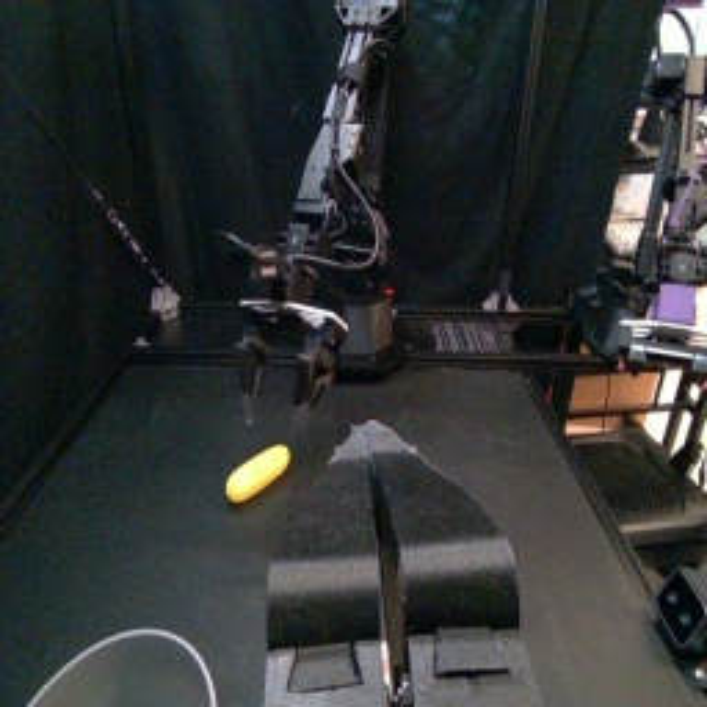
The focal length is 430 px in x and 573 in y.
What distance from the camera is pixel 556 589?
1.622ft

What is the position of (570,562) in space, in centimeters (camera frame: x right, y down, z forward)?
(26.5, 19.1, 52.4)

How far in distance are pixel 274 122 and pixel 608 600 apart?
0.93 metres

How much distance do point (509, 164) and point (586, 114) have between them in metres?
0.19

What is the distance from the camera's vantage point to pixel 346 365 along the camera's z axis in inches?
33.16

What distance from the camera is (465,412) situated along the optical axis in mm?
758

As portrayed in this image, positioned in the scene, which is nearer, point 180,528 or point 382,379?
point 180,528

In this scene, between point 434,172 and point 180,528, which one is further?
point 434,172

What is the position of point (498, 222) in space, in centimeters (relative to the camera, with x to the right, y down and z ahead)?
(35.4, -23.9, 105.1)

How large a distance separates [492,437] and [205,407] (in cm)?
50.7

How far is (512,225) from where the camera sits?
103.6cm

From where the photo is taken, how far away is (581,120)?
986mm

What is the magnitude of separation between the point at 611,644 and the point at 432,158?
2.644 ft

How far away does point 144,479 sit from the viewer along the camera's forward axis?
64.6 cm

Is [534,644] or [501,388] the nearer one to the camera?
[534,644]

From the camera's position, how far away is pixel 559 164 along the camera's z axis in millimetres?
1021

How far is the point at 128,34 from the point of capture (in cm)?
90.4

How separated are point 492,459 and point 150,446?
21.71 inches

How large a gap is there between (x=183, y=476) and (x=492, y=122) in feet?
2.79

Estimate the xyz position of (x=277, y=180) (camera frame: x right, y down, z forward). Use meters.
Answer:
(-0.183, -0.311, 1.039)

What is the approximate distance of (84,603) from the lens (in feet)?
1.61
